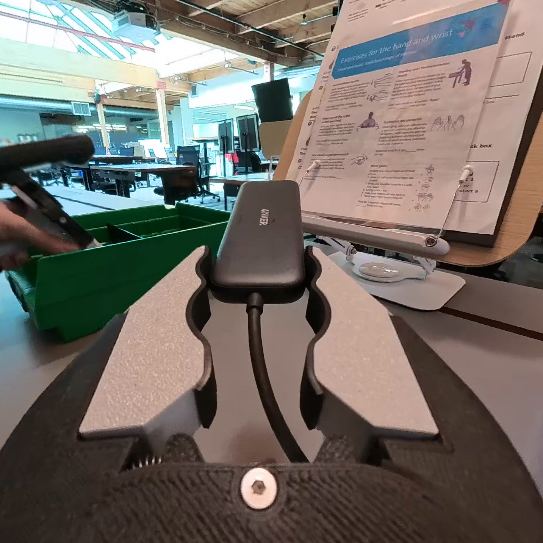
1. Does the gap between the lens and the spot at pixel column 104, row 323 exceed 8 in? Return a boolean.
True
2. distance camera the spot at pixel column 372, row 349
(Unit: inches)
3.2 in.
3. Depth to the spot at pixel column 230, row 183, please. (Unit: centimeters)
Approximately 236.6 cm.
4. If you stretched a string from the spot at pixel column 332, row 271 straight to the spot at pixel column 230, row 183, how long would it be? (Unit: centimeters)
About 237.7 cm, straight-line.
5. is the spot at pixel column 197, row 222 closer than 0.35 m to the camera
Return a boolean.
False
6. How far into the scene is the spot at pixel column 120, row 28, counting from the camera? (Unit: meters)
It's 4.533 m away.
